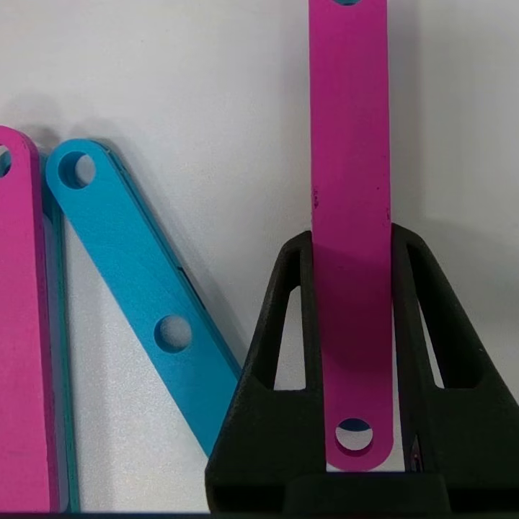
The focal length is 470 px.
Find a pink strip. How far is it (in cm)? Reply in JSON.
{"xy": [350, 143], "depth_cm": 11.3}
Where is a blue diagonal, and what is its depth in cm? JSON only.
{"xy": [138, 288], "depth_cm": 12.4}
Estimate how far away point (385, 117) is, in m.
0.112
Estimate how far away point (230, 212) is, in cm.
12.9
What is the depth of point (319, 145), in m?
0.114
